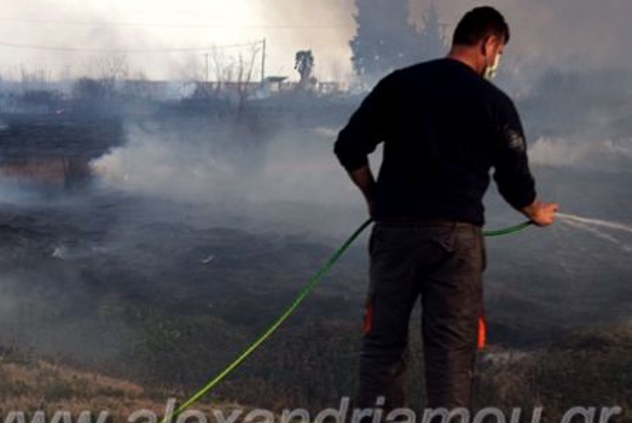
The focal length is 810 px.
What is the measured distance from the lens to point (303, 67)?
6204 cm

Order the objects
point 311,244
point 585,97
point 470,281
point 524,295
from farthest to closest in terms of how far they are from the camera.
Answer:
point 585,97 → point 311,244 → point 524,295 → point 470,281

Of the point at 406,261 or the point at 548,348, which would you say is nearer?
the point at 406,261

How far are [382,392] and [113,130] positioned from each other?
47620 millimetres

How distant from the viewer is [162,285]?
48.7ft

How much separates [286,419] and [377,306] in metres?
1.62

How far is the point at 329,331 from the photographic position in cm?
1187

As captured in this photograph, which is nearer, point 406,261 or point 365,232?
point 406,261

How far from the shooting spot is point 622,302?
13.3m

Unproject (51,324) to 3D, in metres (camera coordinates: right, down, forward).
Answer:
(-4.07, 1.73, 12.27)

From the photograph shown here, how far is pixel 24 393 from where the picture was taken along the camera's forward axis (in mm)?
6886

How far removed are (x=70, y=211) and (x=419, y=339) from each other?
47.6ft

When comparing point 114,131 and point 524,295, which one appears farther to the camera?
point 114,131

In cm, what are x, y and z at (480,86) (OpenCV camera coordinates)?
(88, -67, 439)

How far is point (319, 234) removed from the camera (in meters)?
19.6

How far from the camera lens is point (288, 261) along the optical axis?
54.9 feet

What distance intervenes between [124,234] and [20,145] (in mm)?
24671

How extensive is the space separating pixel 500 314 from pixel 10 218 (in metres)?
13.5

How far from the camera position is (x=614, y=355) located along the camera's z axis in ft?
32.2

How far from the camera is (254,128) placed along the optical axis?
128 feet

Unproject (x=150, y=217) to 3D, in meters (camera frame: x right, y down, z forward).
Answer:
(-4.63, 0.16, 22.39)

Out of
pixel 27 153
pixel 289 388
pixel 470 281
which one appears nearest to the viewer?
pixel 470 281

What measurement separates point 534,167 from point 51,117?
4571 cm
